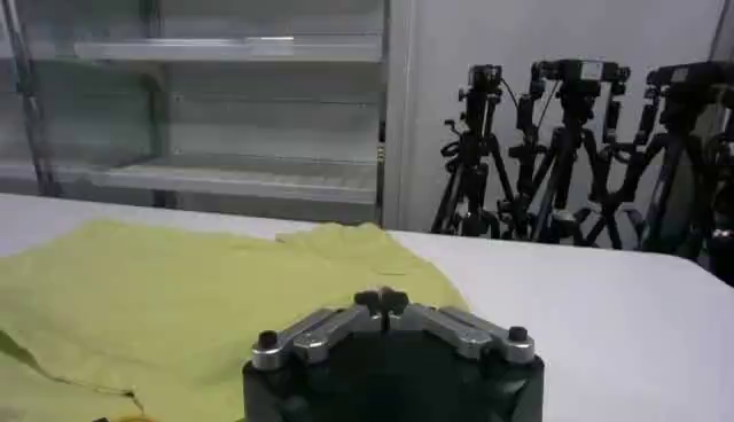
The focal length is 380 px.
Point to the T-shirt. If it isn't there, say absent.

(172, 298)

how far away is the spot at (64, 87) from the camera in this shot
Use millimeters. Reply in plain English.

Maybe 1072 mm.

